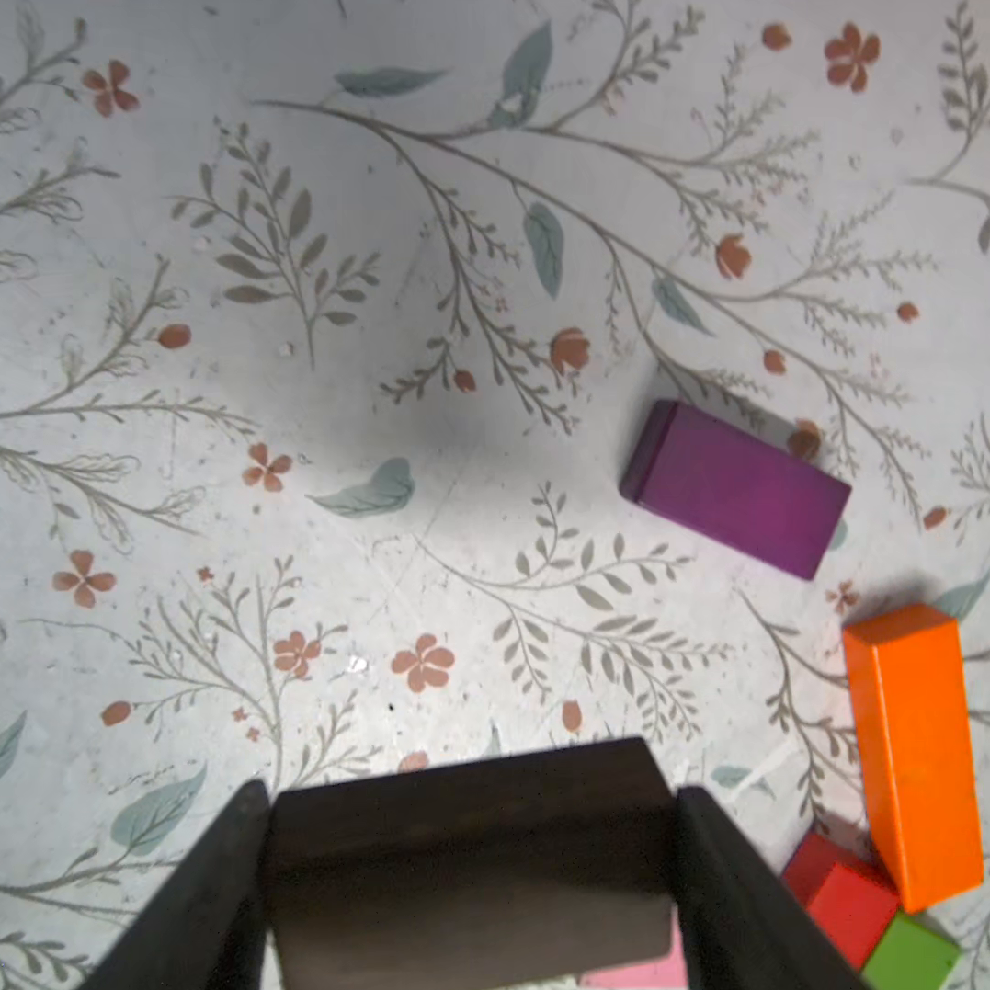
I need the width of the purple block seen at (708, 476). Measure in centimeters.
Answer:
2.8
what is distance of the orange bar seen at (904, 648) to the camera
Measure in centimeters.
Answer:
18.4
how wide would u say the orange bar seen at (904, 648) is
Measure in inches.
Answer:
1.3
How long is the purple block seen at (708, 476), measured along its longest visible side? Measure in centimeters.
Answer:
6.1
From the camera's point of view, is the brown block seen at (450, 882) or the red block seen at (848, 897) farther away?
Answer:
red block
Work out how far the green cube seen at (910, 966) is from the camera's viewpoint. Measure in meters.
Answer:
0.200
